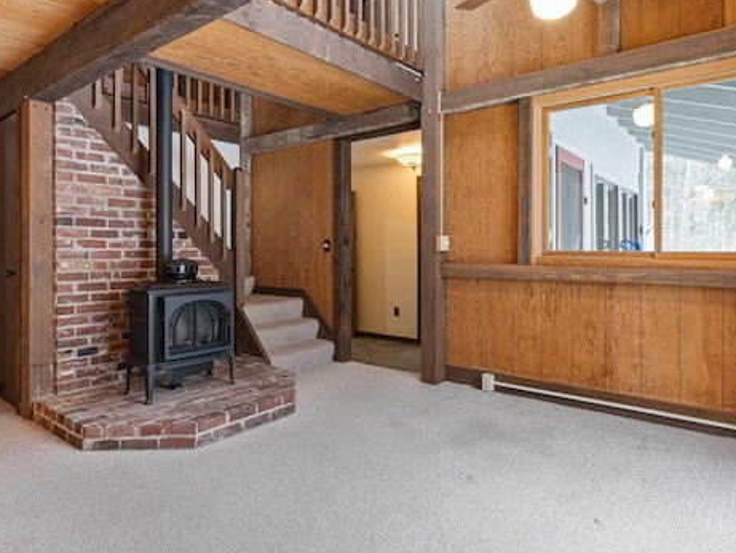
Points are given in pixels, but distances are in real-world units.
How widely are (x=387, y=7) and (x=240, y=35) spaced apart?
1536 mm

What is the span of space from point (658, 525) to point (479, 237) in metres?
2.42

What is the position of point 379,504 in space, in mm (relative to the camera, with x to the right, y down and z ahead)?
(43, 973, 2218)

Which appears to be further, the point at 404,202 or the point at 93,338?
the point at 404,202

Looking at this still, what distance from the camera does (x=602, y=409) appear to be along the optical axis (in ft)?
11.9

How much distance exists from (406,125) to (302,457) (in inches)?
117

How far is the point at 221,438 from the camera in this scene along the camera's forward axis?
290cm

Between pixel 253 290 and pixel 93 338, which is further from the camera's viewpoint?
pixel 253 290

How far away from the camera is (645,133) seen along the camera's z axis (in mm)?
3605

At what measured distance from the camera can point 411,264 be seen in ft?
20.9

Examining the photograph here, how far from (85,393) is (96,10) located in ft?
7.47

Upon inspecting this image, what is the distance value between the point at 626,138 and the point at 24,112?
167 inches

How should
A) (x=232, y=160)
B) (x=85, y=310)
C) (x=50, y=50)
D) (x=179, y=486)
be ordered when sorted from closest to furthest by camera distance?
(x=179, y=486)
(x=50, y=50)
(x=85, y=310)
(x=232, y=160)

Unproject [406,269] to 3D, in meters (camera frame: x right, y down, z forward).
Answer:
(0.47, -0.10, 6.44)

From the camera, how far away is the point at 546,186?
3.88 metres

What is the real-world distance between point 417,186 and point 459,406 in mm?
3336

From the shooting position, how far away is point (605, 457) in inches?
111

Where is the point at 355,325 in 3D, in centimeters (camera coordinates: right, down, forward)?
(-19, 65, 690)

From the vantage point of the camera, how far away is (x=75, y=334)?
130 inches

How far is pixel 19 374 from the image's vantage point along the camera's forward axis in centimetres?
319

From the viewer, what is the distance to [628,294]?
3.54m

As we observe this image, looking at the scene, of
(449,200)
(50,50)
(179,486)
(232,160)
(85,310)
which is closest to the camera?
(179,486)

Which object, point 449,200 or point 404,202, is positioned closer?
point 449,200
